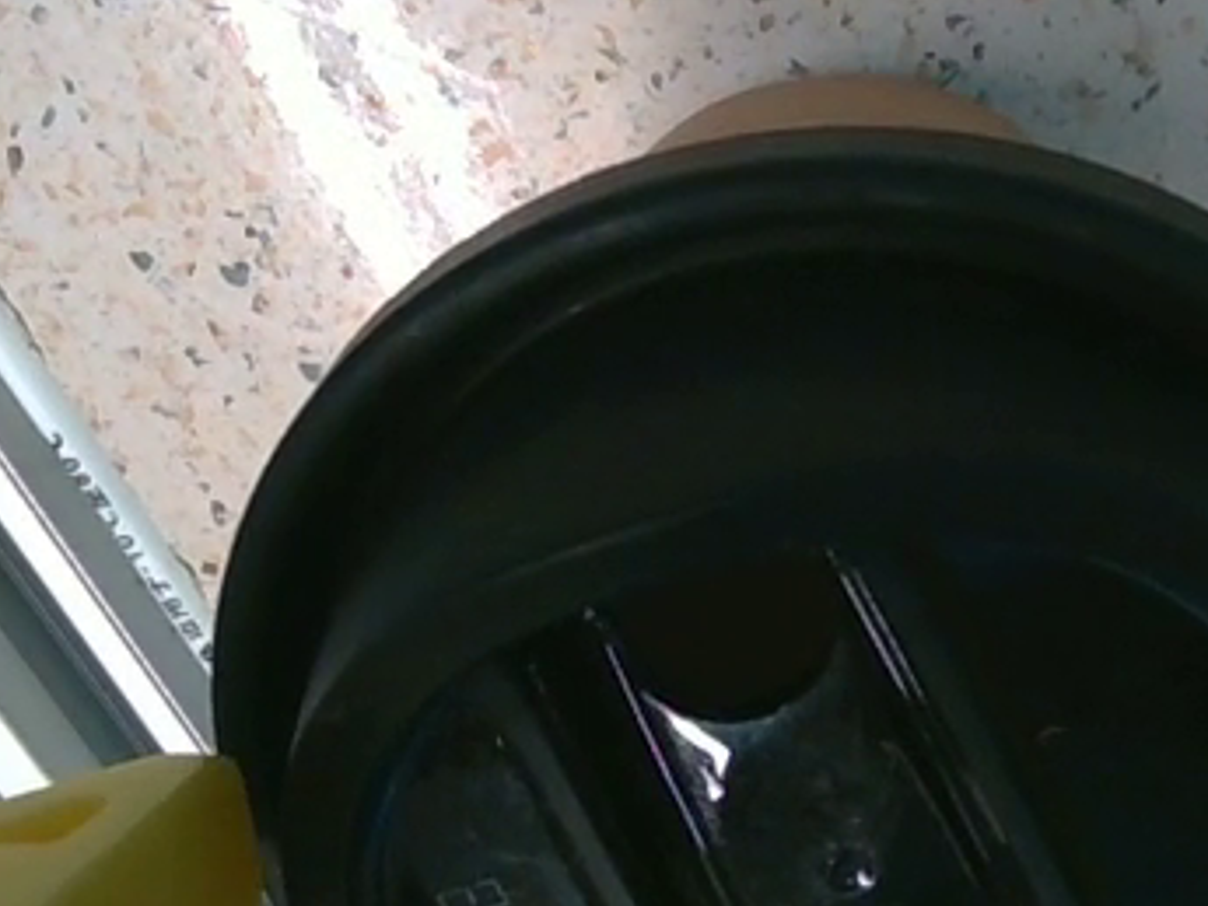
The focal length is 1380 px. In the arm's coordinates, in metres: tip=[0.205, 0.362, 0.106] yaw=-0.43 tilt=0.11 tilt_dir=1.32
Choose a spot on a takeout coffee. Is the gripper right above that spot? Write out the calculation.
Takeout coffee: at (863, 652)
Going straight down, the gripper lands at: (816, 820)
Offset right in the image ≈ 0.003 m
Offset up in the image ≈ 0.018 m
Image right, in the arm's axes = (cos(yaw), sin(yaw)) = (cos(-0.43), sin(-0.43)) = (0.909, -0.417)
Image up, in the arm's axes = (-sin(yaw), cos(yaw)) = (0.417, 0.909)
Move = offset right × image right + offset up × image up = 0.003 × (0.909, -0.417) + 0.018 × (0.417, 0.909) = (0.010, 0.015) m
Target = tip + move = (0.205, 0.362) + (0.010, 0.015) = (0.215, 0.377) m
Distance to move = √(0.010² + 0.015²) = 0.018 m
Lined up (within 0.02 m)? 0.018 < 0.02, so yes
